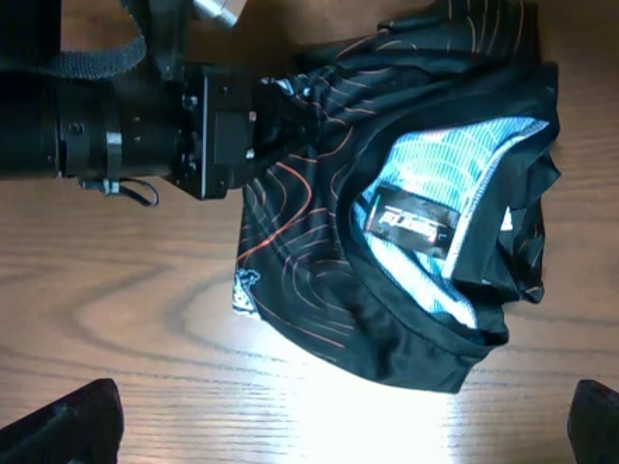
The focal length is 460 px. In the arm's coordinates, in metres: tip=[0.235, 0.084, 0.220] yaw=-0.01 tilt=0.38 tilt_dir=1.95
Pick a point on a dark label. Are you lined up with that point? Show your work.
Dark label: pixel (411, 222)
Going straight down, the gripper lands at: (390, 280)
Gap right in the picture ≈ 0.013 m
Gap up in the picture ≈ 0.037 m
Picture right, in the arm's axes = (cos(yaw), sin(yaw)) = (cos(-0.01), sin(-0.01)) = (1.000, -0.010)
Picture up, in the arm's axes = (-sin(yaw), cos(yaw)) = (0.010, 1.000)
Move = gap right × picture right + gap up × picture up = 0.013 × (1.000, -0.010) + 0.037 × (0.010, 1.000) = (0.013, 0.037) m
Target = tip + move = (0.235, 0.084) + (0.013, 0.037) = (0.248, 0.121) m
Length of the move = √(0.013² + 0.037²) = 0.039 m
Lined up (within 0.02 m)? 0.039 ≥ 0.02, so no
